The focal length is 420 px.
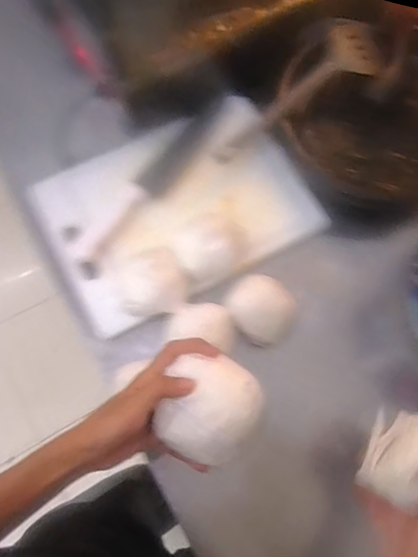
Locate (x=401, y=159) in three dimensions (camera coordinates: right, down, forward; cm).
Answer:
(26.3, -16.3, 58.0)

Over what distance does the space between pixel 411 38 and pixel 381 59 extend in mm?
42

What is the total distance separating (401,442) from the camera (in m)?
0.398

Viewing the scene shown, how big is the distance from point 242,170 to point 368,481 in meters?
0.401

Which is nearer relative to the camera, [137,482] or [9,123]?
[137,482]

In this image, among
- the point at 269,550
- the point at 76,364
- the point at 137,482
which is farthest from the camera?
the point at 76,364

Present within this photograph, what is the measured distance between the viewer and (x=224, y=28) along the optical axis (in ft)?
1.743

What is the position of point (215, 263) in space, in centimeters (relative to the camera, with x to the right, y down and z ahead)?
(0.9, -1.9, 54.5)

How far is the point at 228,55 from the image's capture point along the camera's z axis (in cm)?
56.1

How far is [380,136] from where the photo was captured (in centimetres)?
61.0

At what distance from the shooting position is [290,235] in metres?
0.582

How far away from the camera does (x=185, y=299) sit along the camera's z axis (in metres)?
0.546

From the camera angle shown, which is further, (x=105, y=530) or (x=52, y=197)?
(x=52, y=197)

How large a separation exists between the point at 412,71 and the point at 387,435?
18.65 inches

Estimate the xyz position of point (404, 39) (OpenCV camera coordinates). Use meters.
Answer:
(0.260, -0.319, 0.566)

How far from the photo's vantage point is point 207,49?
53.3 centimetres

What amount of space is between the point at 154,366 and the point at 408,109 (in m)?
0.502

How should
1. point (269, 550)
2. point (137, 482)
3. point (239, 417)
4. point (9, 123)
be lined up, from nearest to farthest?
point (239, 417)
point (269, 550)
point (137, 482)
point (9, 123)

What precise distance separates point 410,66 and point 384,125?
7.9 cm

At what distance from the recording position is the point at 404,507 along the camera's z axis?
0.378 meters

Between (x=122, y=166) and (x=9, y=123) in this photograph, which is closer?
(x=122, y=166)

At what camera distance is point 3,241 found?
1498mm

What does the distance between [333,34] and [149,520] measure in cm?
70.6
